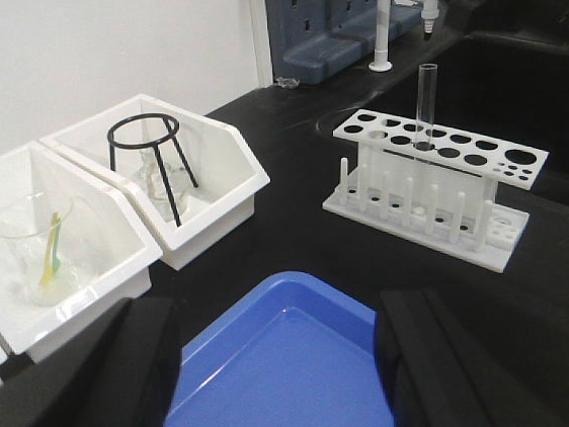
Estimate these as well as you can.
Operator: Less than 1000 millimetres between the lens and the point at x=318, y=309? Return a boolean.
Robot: true
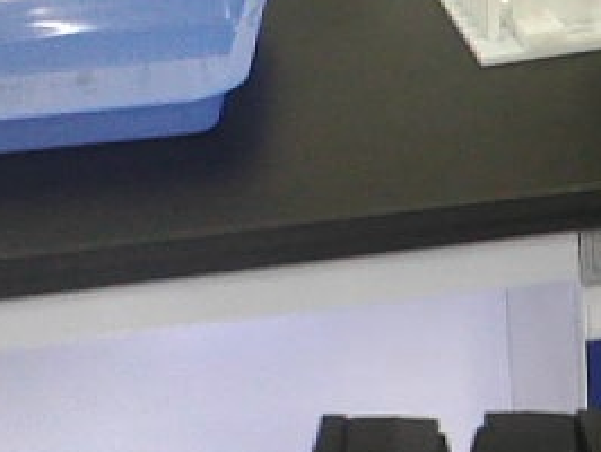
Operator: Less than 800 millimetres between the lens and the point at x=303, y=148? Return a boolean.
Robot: true
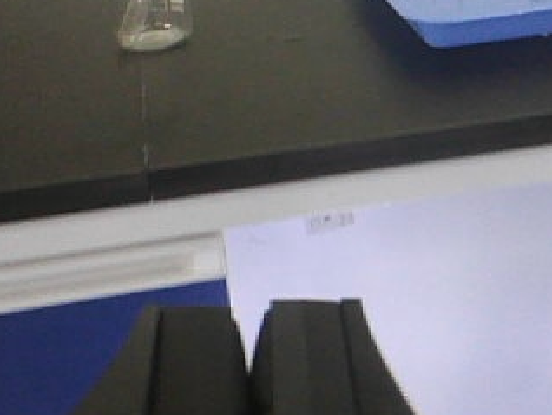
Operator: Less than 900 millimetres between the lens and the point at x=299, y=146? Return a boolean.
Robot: true
